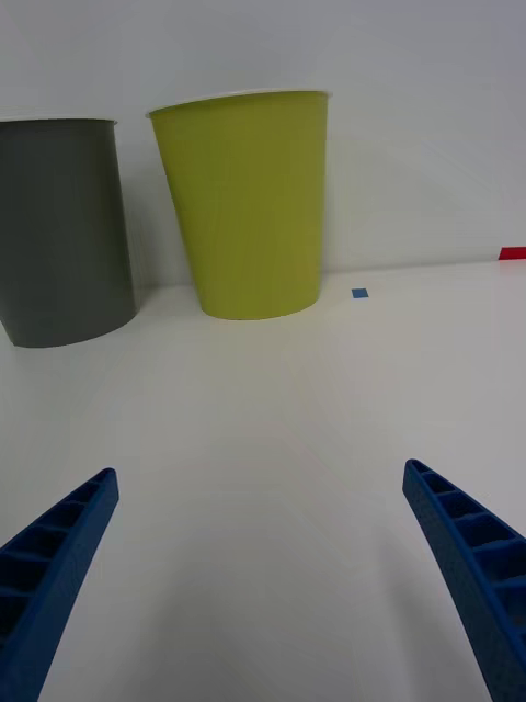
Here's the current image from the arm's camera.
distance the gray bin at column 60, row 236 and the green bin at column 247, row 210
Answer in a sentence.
The distance of the gray bin at column 60, row 236 from the green bin at column 247, row 210 is about 20 centimeters.
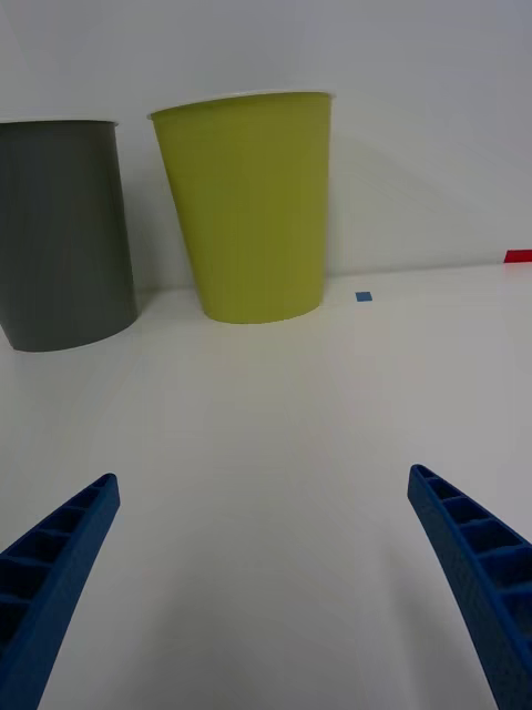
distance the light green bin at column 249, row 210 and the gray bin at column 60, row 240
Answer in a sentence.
The distance of the light green bin at column 249, row 210 from the gray bin at column 60, row 240 is about 20 centimeters.
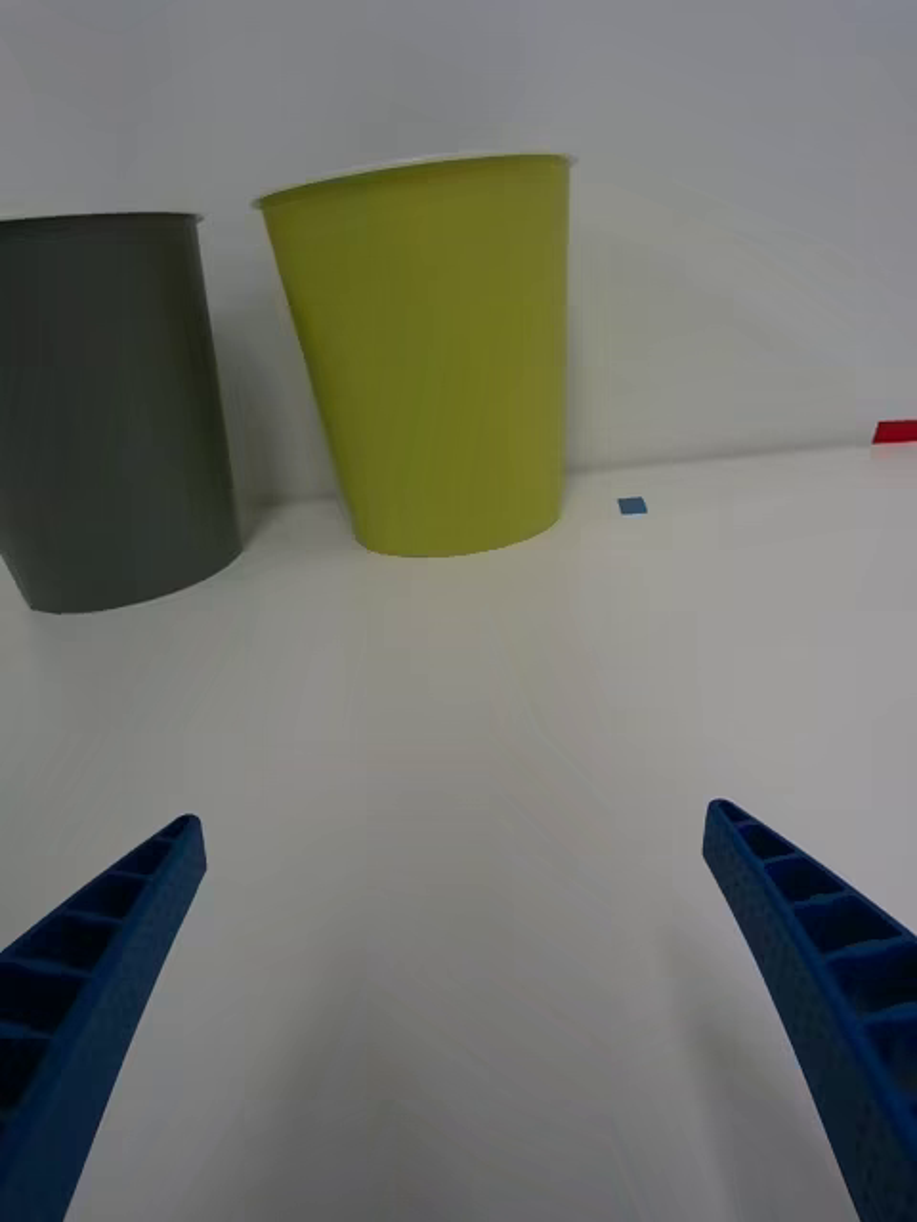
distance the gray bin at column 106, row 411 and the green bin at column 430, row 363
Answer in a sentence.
The distance of the gray bin at column 106, row 411 from the green bin at column 430, row 363 is about 20 centimeters.
